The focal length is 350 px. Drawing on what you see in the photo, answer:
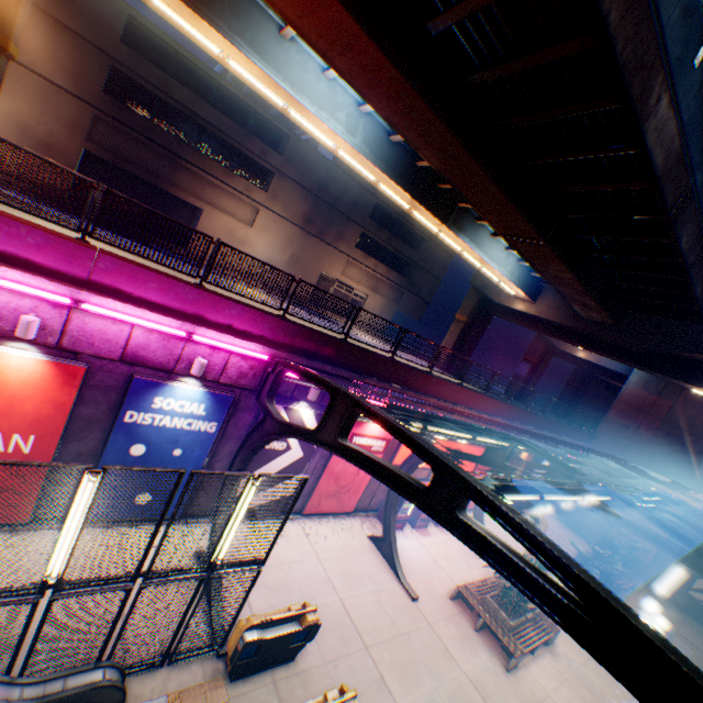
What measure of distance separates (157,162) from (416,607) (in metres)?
29.3

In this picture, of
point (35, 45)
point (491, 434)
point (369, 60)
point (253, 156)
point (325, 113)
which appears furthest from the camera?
point (253, 156)

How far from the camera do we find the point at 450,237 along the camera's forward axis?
19.5 metres

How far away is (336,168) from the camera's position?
99.3 feet

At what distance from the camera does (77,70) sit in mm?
20281

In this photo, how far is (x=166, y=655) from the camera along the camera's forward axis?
7340 millimetres

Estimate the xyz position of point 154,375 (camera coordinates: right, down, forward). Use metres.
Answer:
(-5.01, 0.60, 8.94)

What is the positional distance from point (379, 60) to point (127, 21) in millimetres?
22385

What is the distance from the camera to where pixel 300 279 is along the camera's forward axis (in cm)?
1045

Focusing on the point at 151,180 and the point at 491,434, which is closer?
the point at 491,434

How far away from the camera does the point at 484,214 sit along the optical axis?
14148 millimetres

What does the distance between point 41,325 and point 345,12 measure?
30.1ft

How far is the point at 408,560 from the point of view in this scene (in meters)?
14.4

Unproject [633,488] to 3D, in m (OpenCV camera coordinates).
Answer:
(9.42, 4.57, 11.75)

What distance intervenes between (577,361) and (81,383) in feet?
133

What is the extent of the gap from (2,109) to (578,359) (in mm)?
47793

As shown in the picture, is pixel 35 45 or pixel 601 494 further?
pixel 35 45

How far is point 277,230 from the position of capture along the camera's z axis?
29688 mm

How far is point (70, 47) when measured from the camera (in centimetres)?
1981

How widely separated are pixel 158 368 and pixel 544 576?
29.1 feet

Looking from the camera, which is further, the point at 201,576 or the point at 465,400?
the point at 465,400

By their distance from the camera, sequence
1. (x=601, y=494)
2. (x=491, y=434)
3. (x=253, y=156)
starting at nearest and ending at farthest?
(x=601, y=494)
(x=491, y=434)
(x=253, y=156)

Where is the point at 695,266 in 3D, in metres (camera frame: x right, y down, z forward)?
(13.92, -3.44, 14.21)
